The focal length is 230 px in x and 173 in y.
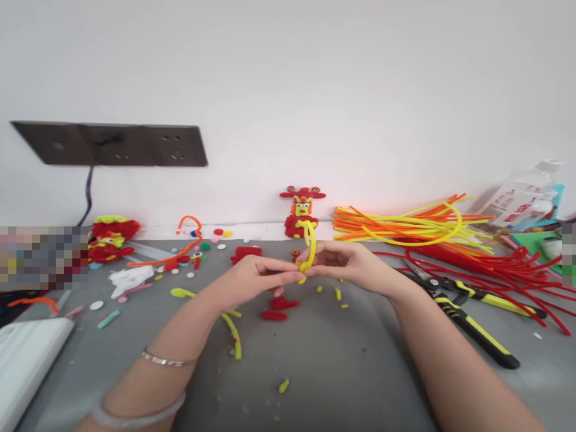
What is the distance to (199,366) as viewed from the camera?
272mm

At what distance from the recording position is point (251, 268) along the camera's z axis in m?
0.28

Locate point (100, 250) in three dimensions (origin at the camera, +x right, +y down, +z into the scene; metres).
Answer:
(-0.316, 0.078, 0.397)

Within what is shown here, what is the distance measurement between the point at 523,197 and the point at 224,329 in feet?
1.89

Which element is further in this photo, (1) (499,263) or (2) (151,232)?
(2) (151,232)

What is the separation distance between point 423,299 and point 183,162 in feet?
1.40

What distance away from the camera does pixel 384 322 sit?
31.5 centimetres

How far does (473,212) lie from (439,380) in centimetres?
46.4

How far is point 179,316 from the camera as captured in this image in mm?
243

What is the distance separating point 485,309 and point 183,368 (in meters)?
0.40

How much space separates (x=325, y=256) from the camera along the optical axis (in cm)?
33.3

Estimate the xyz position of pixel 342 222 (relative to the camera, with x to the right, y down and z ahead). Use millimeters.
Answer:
(113, 19, 482)

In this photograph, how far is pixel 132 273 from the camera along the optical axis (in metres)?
0.35

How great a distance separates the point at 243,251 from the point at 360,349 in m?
0.25

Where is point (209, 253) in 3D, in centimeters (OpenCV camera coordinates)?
(-14.2, 9.1, 42.6)

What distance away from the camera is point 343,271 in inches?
11.14

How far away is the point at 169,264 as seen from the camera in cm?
39.4

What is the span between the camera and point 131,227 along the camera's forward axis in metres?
0.45

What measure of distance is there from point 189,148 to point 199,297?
0.951 feet
